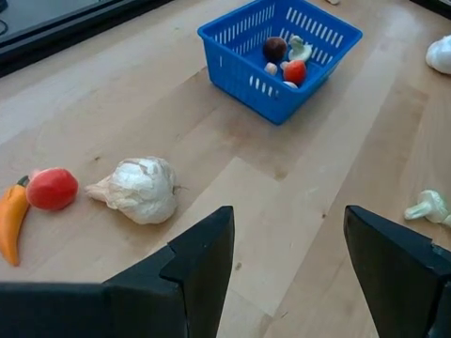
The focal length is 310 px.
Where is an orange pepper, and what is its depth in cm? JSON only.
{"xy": [7, 221], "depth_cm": 18.7}
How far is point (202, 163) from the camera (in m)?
0.257
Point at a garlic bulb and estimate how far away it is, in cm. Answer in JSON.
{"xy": [142, 188], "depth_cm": 18.6}
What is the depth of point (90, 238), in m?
0.203
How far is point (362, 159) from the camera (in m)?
0.301
